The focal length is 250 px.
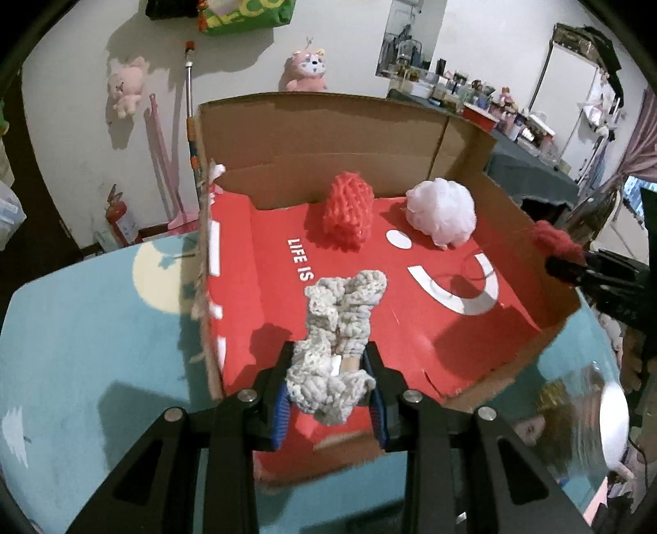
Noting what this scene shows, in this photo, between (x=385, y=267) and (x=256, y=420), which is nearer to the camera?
(x=256, y=420)

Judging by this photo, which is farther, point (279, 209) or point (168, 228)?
point (168, 228)

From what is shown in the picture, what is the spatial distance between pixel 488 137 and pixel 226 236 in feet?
1.152

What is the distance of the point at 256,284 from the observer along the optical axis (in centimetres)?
19.8

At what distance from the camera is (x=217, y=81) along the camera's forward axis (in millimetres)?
693

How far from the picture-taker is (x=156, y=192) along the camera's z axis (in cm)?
98.5

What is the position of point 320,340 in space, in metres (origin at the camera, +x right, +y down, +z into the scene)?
(-0.004, 0.023, 0.104)

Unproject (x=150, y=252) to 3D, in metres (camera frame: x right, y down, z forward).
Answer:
(-0.200, -0.036, 0.228)

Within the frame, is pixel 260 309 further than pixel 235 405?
Yes

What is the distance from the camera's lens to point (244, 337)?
0.166 metres

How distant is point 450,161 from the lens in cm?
29.8

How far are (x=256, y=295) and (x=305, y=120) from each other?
172 millimetres

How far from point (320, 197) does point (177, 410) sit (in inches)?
10.85

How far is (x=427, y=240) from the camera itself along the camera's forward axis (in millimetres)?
291

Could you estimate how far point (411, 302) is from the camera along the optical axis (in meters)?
0.229

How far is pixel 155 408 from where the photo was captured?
14.3 cm

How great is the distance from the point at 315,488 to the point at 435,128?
0.382m
